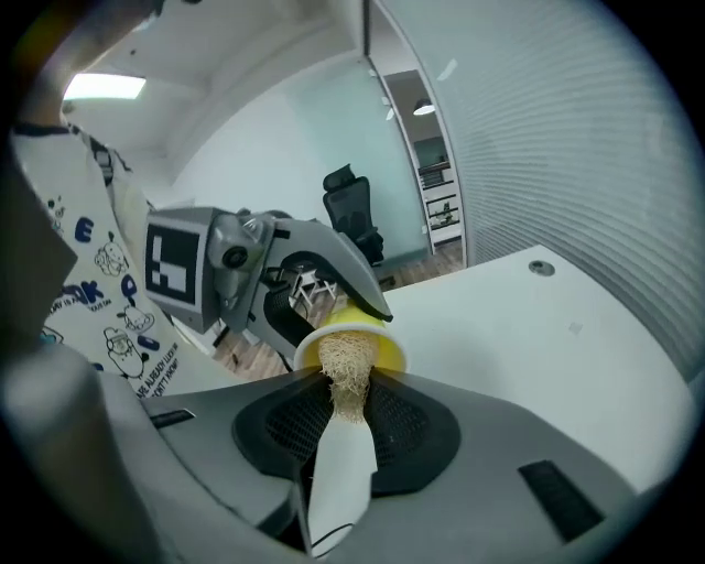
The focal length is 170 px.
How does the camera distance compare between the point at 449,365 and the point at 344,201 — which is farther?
the point at 344,201

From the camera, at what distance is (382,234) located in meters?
1.773

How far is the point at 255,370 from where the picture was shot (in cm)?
138.0

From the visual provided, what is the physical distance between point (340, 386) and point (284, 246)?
101mm

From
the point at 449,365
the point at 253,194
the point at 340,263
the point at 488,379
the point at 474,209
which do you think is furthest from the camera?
the point at 253,194

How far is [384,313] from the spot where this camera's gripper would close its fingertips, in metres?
0.043

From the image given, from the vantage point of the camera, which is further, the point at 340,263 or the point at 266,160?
the point at 266,160

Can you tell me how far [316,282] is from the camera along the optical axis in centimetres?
225.5

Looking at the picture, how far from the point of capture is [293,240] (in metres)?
0.112

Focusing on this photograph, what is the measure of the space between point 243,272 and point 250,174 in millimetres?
2118

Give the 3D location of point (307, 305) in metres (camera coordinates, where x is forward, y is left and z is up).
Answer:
(2.001, 0.564, -0.307)

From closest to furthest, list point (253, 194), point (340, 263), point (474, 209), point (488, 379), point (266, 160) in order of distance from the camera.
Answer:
1. point (340, 263)
2. point (488, 379)
3. point (474, 209)
4. point (266, 160)
5. point (253, 194)

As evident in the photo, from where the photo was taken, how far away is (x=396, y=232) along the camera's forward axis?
5.772 ft

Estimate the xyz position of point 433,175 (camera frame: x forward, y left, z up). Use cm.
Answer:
(162.7, -93.1, 122.6)

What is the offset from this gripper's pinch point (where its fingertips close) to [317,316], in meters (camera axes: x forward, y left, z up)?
(1.626, 0.374, -0.331)

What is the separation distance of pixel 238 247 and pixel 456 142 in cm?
96.1

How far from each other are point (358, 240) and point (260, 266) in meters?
0.966

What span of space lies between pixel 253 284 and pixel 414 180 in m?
1.824

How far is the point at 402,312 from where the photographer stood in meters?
0.341

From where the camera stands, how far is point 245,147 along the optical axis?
1.337 metres

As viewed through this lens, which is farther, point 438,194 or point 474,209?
point 438,194

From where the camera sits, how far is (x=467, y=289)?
313 millimetres

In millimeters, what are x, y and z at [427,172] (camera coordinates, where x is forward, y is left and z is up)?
(1614, -859, 1253)

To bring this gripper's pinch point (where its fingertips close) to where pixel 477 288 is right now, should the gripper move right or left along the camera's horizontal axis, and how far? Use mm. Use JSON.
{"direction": "right", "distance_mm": 270}

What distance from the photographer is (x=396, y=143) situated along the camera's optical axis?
129.4 centimetres

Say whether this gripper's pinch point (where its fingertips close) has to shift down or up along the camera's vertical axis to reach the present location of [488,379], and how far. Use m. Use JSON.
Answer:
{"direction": "down", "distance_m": 0.080}

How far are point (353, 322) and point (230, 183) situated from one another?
2.379 m
